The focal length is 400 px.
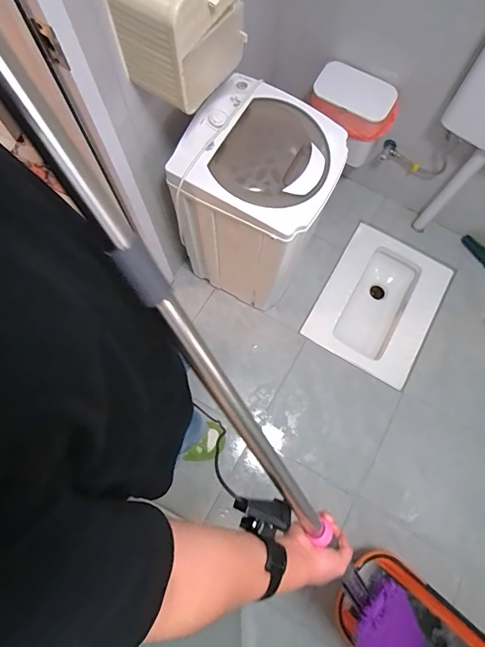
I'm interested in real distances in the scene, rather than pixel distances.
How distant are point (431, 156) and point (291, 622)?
1.508 m

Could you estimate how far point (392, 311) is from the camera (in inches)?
65.20

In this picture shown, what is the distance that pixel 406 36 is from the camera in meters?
1.104

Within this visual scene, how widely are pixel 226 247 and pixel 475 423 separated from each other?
107.5cm

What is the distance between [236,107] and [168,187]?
25.8 centimetres

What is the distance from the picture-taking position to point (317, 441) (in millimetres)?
1463

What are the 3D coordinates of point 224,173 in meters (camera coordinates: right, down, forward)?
(-0.042, -0.356, 0.925)

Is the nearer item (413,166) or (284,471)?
(284,471)

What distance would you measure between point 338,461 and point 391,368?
15.08 inches

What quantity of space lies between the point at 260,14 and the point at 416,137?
651 millimetres

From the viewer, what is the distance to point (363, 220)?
1.641 m

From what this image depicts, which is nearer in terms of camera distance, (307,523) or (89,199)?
(89,199)

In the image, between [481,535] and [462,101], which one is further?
[481,535]

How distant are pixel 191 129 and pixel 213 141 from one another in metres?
0.059

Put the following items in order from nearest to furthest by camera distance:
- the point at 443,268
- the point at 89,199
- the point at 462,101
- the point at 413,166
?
the point at 89,199
the point at 462,101
the point at 413,166
the point at 443,268

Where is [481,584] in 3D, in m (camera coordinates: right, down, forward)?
(0.681, 0.738, 1.145)

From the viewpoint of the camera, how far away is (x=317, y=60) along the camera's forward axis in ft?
4.143

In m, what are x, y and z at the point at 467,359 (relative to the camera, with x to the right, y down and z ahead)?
(0.870, 0.135, 1.506)

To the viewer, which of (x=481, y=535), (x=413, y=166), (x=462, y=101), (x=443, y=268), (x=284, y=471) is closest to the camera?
(x=284, y=471)

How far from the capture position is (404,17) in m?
1.072

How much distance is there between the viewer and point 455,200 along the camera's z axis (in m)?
1.461

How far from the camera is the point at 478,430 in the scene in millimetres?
1388

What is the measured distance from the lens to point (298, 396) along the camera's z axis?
4.684 ft
